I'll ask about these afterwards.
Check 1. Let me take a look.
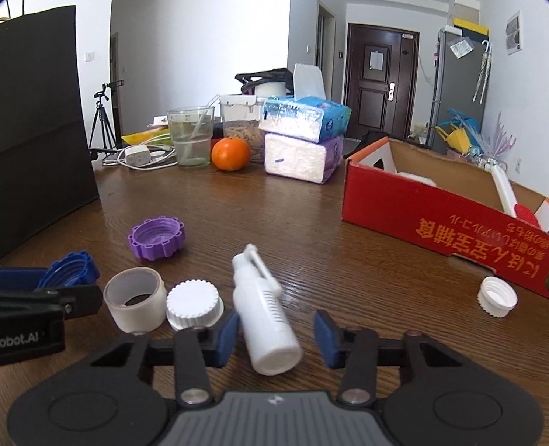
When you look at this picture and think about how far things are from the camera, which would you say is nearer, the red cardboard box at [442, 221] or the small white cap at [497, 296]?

the small white cap

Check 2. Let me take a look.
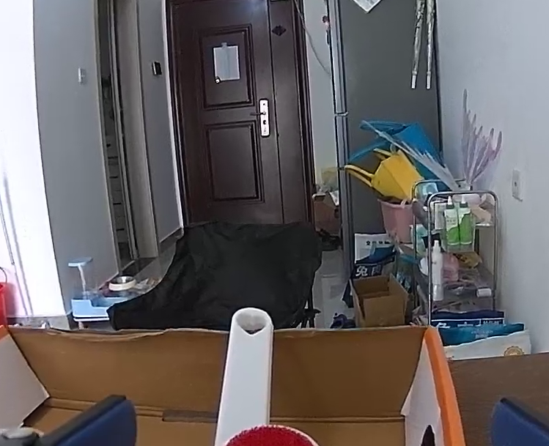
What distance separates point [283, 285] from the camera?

about 1534 mm

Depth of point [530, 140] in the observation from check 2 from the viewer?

about 1458 mm

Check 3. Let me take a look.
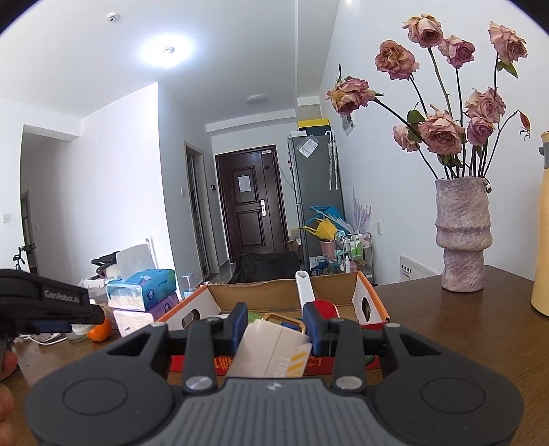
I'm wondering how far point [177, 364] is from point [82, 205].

about 3439 mm

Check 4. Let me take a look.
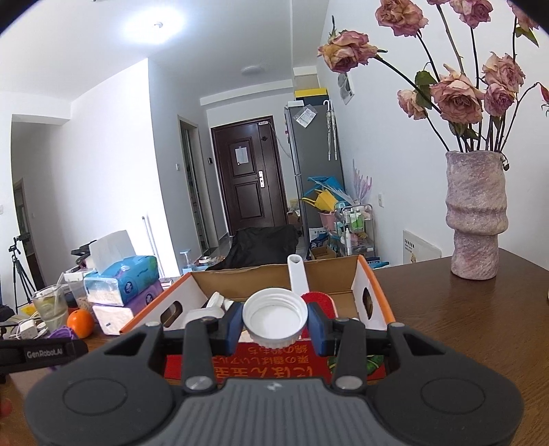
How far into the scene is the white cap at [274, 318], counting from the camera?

about 139 mm

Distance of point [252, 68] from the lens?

about 3112 mm

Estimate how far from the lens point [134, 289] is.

about 406 mm

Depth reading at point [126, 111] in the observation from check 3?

about 2433 mm

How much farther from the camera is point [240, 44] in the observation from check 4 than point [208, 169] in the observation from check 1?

1880 mm

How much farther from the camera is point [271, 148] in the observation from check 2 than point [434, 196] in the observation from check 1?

4335 mm

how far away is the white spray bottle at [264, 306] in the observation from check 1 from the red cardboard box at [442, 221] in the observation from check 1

about 207 mm

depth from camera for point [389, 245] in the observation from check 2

about 2661 mm

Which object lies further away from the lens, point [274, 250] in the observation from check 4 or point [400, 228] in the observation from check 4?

point [274, 250] in the observation from check 4

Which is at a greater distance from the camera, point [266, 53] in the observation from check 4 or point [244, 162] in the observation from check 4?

point [244, 162] in the observation from check 4

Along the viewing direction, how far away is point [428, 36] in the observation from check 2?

about 2670 mm

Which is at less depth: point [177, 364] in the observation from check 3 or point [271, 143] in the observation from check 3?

point [177, 364] in the observation from check 3

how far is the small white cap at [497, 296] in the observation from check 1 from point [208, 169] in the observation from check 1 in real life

about 450 mm

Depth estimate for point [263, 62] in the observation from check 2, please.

about 4460 mm

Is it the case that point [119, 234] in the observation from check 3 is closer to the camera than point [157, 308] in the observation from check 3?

no

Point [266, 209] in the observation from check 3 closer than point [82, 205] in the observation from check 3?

no

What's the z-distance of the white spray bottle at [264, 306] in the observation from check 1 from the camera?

about 133 mm

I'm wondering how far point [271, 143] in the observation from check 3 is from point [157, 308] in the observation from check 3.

about 4536 mm

